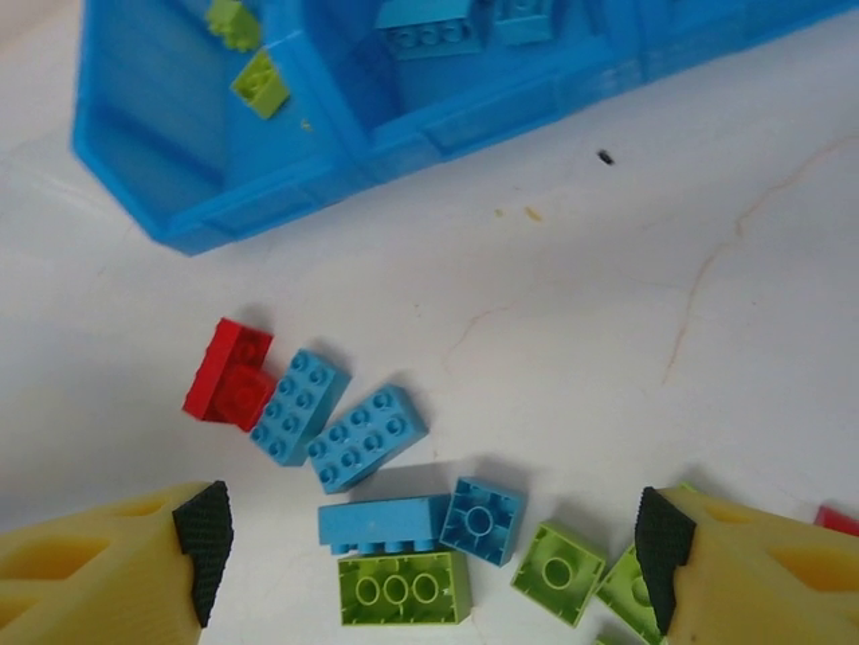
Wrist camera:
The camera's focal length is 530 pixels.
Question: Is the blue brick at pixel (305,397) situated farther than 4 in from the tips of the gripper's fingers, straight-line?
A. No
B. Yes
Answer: B.

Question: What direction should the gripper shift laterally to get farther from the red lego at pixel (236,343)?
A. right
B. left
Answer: A.

